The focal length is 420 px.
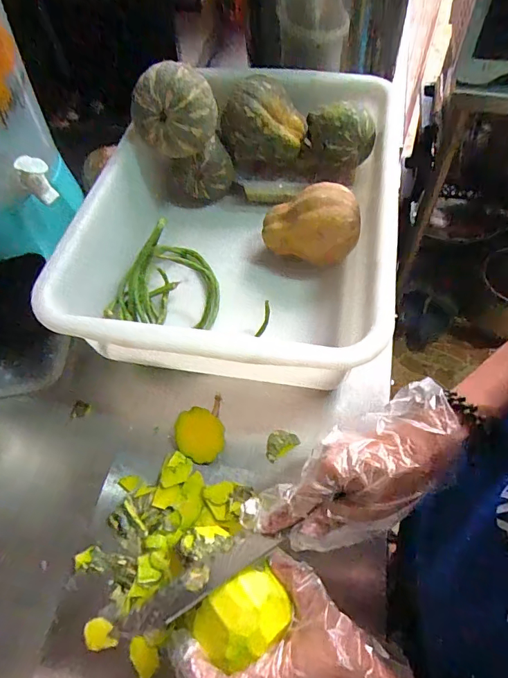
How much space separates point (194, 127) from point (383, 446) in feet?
1.428

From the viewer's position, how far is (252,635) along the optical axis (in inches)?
11.58

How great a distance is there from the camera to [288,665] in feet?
0.935

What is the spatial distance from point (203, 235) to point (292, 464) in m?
0.360

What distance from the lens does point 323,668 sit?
0.933 feet

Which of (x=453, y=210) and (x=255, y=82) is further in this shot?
(x=453, y=210)

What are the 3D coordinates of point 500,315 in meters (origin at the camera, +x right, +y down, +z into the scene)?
(0.817, -0.079, 1.385)

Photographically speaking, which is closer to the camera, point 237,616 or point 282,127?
point 237,616

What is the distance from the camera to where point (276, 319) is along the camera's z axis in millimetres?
563

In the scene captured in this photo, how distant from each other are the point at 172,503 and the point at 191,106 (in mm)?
455

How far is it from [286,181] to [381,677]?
0.575 metres

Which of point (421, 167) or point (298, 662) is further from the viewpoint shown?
point (421, 167)

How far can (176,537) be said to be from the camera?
1.332 ft

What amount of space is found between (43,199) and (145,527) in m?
0.386

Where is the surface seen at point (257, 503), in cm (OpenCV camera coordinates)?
(0.3, 14.1, 35.9)

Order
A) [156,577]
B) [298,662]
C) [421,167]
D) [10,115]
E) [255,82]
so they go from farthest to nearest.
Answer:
1. [421,167]
2. [255,82]
3. [10,115]
4. [156,577]
5. [298,662]

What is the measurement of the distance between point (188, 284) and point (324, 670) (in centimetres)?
44.9

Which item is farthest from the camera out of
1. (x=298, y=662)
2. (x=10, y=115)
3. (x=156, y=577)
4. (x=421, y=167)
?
(x=421, y=167)

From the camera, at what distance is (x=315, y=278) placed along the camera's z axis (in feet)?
1.932

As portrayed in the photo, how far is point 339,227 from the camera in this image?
1.708 feet

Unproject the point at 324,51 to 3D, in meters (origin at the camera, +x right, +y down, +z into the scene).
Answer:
(0.121, -0.488, 0.711)

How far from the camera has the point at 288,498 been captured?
0.330 meters

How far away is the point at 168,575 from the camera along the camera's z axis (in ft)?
1.283
